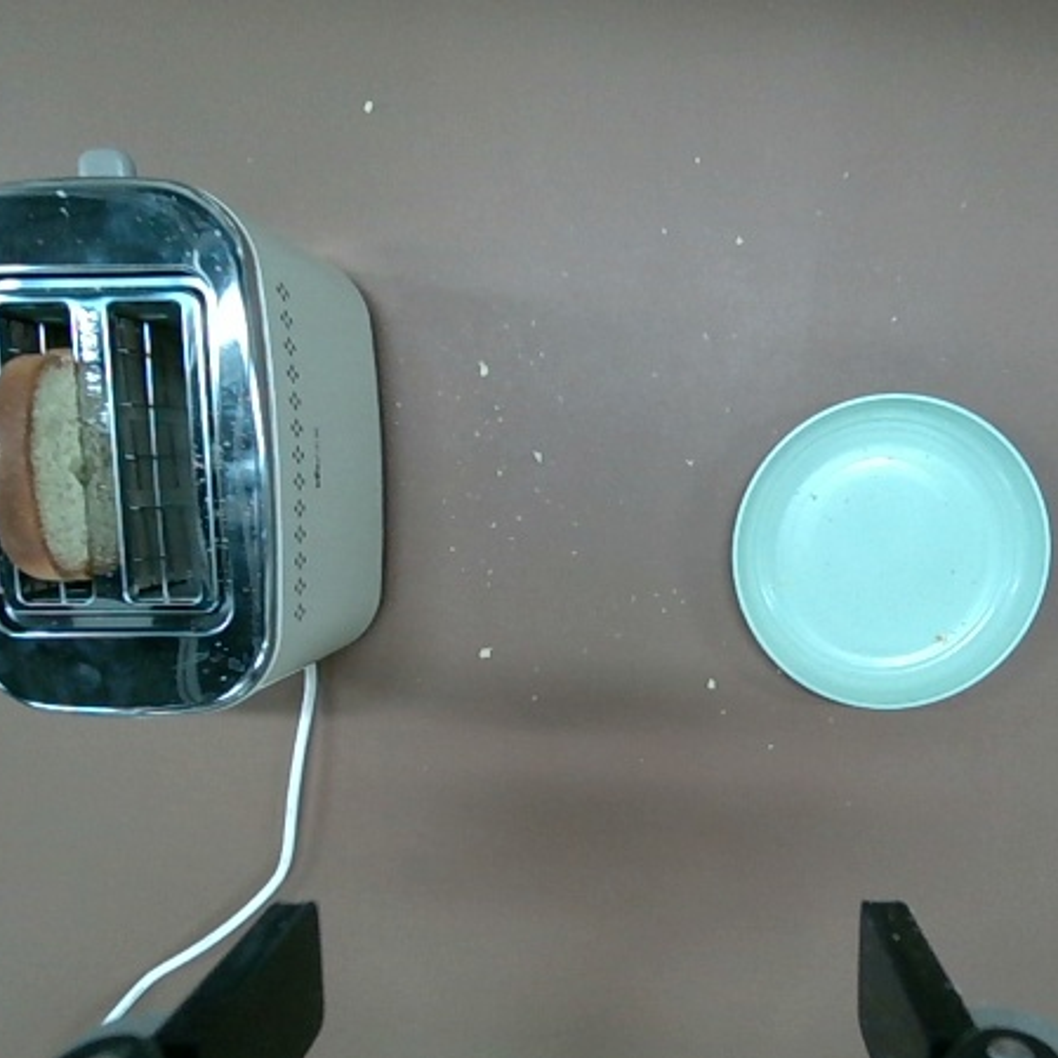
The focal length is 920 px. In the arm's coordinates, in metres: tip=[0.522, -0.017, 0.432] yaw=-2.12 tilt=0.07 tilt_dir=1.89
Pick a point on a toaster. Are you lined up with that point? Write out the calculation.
Toaster: pixel (154, 448)
Going straight down, the gripper lands at: (666, 576)
Offset right in the image ≈ -0.247 m
Offset up in the image ≈ 0.089 m
Image right, in the arm's axes = (cos(yaw), sin(yaw)) = (cos(-2.12), sin(-2.12)) = (-0.522, -0.853)
Image up, in the arm's axes = (-sin(yaw), cos(yaw)) = (0.853, -0.522)
Move = offset right × image right + offset up × image up = -0.247 × (-0.522, -0.853) + 0.089 × (0.853, -0.522) = (0.205, 0.164) m
Goal = tip + move = (0.522, -0.017) + (0.205, 0.164) = (0.727, 0.147) m
Distance to move = √(0.205² + 0.164²) = 0.263 m
Lined up (within 0.02 m)? 0.263 ≥ 0.02, so no
